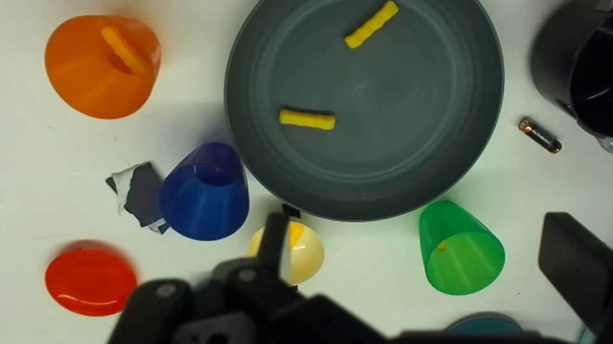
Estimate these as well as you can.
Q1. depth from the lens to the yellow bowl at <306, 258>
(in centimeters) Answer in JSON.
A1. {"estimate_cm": 51.0}

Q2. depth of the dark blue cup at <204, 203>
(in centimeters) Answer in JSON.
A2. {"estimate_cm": 42.1}

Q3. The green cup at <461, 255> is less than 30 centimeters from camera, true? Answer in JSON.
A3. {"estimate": false}

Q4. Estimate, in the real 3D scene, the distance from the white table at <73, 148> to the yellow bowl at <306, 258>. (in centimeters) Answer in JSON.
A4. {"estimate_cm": 26.2}

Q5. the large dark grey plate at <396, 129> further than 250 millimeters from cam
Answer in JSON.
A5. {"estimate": true}

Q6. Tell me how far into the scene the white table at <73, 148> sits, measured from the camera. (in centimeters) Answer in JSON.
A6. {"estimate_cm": 46.7}

